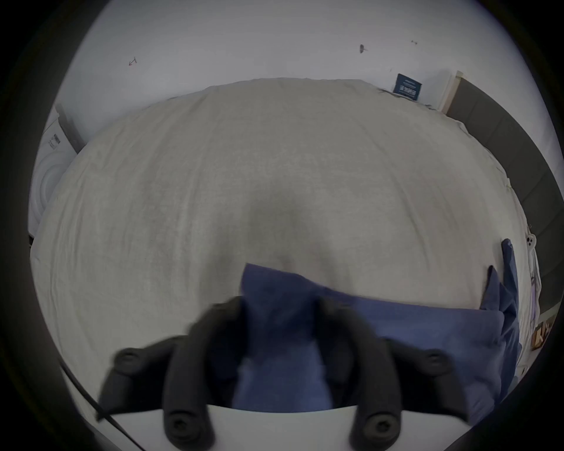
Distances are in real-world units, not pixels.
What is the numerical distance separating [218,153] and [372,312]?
23.2 cm

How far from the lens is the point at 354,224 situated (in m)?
0.140

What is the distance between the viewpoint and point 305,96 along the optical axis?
30.6 cm

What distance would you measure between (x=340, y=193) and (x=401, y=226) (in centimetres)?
7.2

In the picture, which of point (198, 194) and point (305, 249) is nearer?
point (305, 249)

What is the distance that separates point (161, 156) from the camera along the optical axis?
19.2 centimetres

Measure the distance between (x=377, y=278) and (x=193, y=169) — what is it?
0.220m

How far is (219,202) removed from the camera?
0.148 m

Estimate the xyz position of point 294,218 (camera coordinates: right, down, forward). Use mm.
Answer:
(10, -7, 141)

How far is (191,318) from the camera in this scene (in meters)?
0.100

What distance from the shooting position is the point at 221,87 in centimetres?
40.1

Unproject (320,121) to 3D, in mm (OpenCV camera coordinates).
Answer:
(62, -170, 232)

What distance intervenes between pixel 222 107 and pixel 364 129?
279 mm

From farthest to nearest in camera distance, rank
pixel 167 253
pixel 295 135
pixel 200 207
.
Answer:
pixel 295 135 → pixel 200 207 → pixel 167 253

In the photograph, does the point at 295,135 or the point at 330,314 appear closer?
the point at 330,314

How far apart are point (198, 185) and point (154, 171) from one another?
9.2 centimetres

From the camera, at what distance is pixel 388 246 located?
0.425 ft

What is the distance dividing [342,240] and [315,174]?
0.251 ft

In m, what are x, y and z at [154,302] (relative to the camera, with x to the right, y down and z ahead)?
(-0.107, 0.064, 0.102)

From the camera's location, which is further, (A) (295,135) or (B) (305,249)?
(A) (295,135)

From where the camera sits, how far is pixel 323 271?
12.0 centimetres

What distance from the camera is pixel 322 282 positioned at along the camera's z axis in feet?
0.382

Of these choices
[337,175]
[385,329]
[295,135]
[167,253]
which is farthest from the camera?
[295,135]
